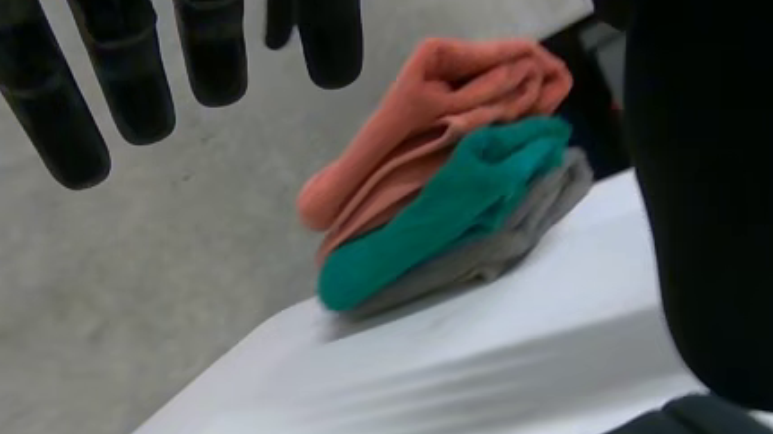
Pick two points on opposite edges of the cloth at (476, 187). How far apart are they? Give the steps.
Actual size ≈ 24.1 cm
Endpoints: (335, 310), (556, 119)
Size in pixels = √((556 − 335)² + (310 − 119)²) = 292 px
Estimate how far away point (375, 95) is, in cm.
127.5
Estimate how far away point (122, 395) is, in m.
0.75
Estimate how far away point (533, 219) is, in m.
0.56
